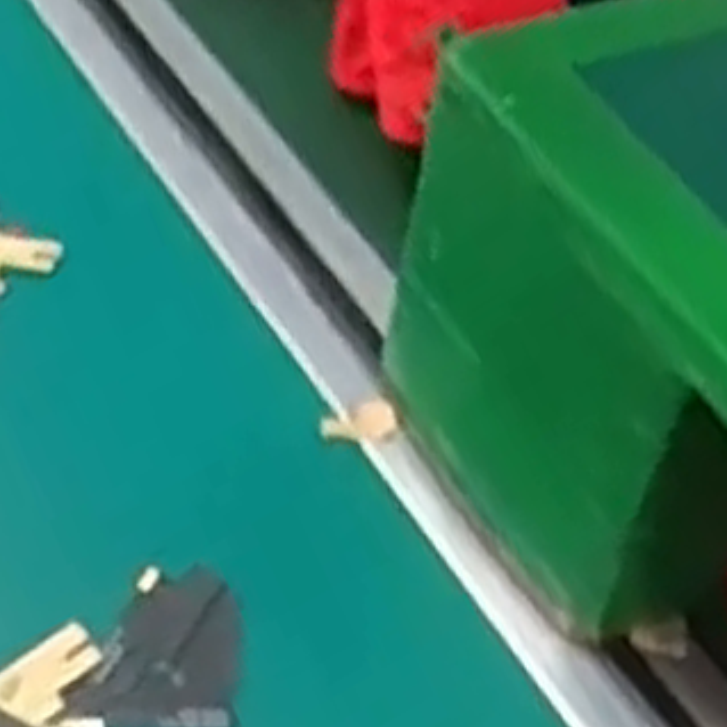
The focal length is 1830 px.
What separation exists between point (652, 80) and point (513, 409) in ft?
0.253

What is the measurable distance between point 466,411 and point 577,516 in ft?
0.164

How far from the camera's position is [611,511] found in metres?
0.378

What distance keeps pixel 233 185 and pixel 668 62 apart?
0.154 m

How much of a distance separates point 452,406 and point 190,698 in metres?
0.095

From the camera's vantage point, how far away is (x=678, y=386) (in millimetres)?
357

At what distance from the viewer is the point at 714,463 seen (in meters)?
0.411

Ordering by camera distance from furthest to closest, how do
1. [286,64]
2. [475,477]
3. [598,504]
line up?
1. [286,64]
2. [475,477]
3. [598,504]

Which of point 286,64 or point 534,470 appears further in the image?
point 286,64

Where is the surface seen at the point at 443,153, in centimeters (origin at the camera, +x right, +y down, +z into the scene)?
(1.7, -4.6, 40.5)

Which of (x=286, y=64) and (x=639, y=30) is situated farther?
(x=286, y=64)

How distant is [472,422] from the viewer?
427 millimetres

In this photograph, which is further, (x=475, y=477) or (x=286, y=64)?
(x=286, y=64)

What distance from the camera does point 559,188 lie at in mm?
376

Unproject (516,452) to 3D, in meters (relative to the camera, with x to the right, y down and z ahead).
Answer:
(0.034, 0.020, 0.411)

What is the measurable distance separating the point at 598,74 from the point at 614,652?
0.128 meters

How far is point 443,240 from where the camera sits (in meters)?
0.414

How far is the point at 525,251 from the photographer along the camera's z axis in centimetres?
39.3

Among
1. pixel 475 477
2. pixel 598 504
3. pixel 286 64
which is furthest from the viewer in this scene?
pixel 286 64

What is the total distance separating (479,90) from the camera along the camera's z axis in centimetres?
37.9

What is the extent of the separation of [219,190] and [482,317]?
11.5 centimetres

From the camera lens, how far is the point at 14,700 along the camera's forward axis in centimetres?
38.2

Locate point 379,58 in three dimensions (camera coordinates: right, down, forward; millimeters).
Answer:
(4, -88, 531)
